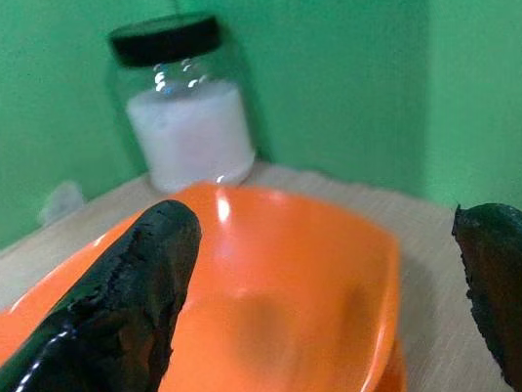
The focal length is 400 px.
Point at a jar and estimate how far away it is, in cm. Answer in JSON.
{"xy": [178, 87], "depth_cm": 33.0}
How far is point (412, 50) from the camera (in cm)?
26.7
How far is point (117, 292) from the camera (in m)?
0.063
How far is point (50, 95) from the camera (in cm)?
35.8
